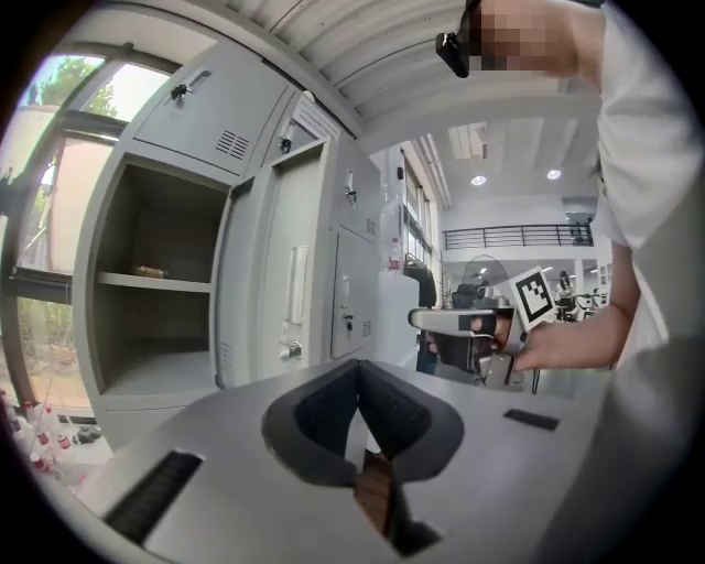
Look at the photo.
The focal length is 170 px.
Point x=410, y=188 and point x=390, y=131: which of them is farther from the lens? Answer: point x=410, y=188
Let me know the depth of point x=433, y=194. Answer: approx. 4.94 m
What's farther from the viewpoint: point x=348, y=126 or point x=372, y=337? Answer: point x=348, y=126
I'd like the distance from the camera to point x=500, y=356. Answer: approx. 0.15 m
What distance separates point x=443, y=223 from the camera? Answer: approx. 5.70 m
